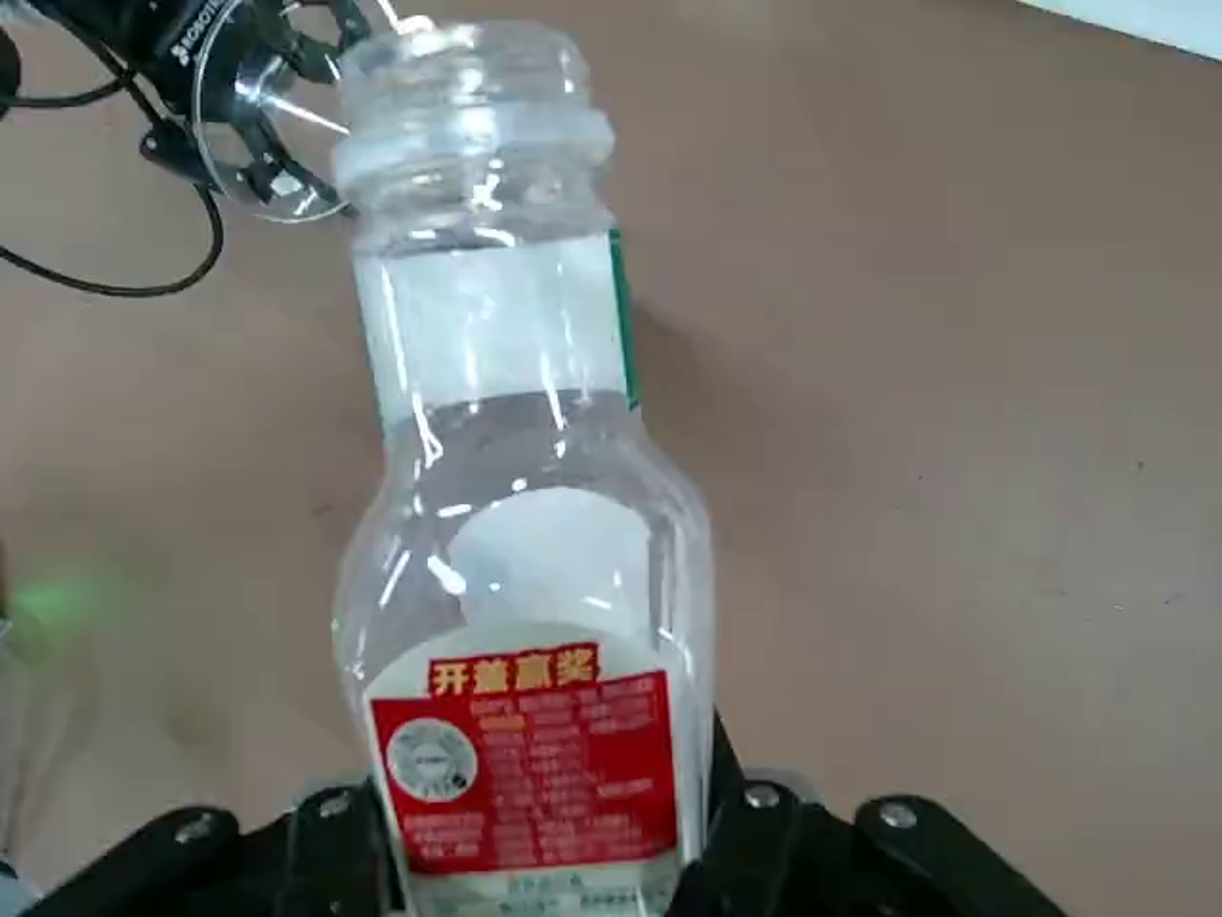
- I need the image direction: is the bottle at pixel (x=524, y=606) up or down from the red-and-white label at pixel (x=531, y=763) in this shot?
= up
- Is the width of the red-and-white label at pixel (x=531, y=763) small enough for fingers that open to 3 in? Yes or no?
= yes
